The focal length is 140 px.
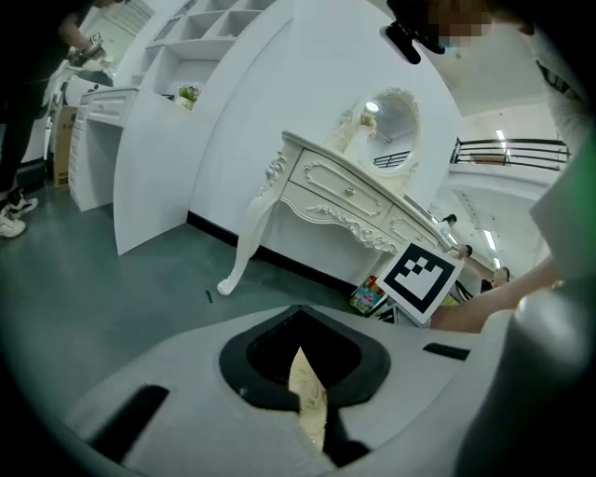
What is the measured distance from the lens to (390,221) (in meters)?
0.511

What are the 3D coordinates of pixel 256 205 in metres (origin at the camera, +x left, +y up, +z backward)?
(0.144, 0.108, -0.476)

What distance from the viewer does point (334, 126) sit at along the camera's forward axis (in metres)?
0.735

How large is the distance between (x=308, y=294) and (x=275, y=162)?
0.848 m

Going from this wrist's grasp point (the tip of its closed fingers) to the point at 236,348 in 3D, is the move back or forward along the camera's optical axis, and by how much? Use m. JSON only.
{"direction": "back", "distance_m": 0.059}

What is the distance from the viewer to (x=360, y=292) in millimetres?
962

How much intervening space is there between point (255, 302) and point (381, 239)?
68.0cm

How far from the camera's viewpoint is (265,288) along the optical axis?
2.677ft

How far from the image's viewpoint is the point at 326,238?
101.1 cm

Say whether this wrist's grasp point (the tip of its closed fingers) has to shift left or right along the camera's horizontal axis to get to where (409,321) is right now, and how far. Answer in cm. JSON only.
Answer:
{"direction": "right", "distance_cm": 8.8}

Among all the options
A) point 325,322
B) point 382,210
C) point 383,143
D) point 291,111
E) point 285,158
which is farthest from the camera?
point 383,143

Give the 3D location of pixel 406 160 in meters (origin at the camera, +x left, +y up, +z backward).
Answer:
(-0.749, 0.523, -0.760)

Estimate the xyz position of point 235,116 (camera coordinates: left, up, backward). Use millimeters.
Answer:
(402, 769, -700)

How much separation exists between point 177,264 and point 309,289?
2.842 feet

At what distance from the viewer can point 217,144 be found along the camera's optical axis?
30.01 inches

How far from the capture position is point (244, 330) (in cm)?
6.8

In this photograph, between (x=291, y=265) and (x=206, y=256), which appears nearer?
(x=206, y=256)

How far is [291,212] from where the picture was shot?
3.073ft

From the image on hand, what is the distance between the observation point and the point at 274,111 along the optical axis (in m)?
0.700

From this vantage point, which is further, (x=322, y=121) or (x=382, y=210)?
(x=322, y=121)

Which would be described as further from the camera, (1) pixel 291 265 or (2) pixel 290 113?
(1) pixel 291 265

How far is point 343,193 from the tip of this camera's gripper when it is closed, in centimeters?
42.6

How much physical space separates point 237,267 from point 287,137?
557mm

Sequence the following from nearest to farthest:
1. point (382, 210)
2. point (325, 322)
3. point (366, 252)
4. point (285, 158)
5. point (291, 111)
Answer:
point (325, 322) < point (285, 158) < point (382, 210) < point (291, 111) < point (366, 252)

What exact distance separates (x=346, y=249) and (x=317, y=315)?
102.3cm

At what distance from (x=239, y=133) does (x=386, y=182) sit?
0.993 m

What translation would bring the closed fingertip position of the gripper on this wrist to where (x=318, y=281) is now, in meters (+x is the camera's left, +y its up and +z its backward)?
(-0.159, -0.322, -1.014)
